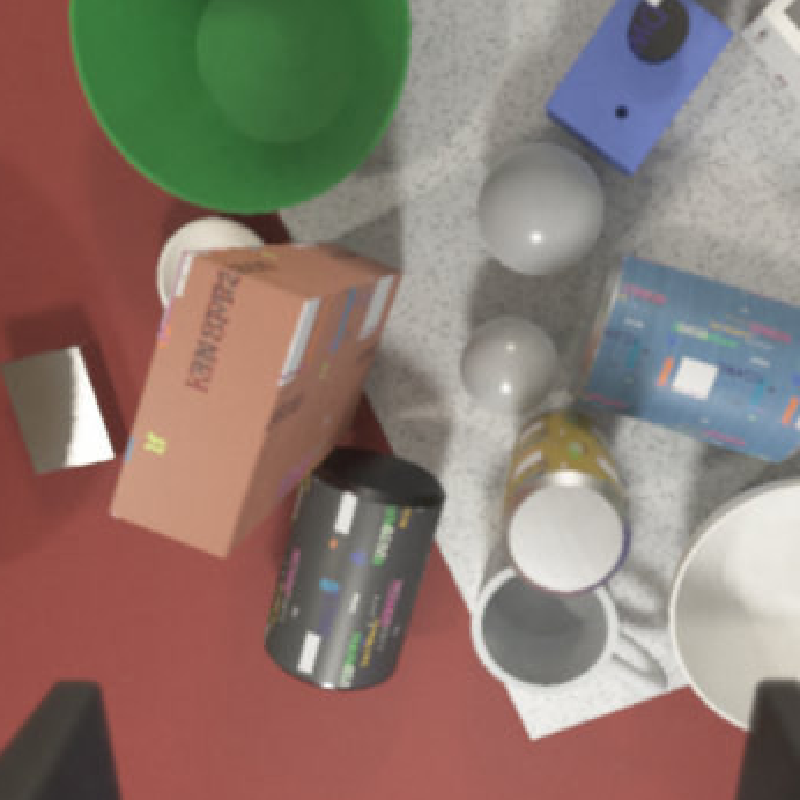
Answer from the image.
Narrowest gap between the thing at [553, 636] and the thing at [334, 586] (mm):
30 mm
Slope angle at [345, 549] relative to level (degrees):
3 deg
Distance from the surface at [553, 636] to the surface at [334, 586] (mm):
137 mm
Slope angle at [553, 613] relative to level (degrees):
0 deg
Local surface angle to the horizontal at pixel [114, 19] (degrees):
60 deg
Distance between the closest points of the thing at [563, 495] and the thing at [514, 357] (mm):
8 mm
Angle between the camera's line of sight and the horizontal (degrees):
76 deg
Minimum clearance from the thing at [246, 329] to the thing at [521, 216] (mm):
46 mm
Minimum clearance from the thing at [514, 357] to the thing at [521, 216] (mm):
22 mm
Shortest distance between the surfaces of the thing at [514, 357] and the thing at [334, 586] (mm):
45 mm
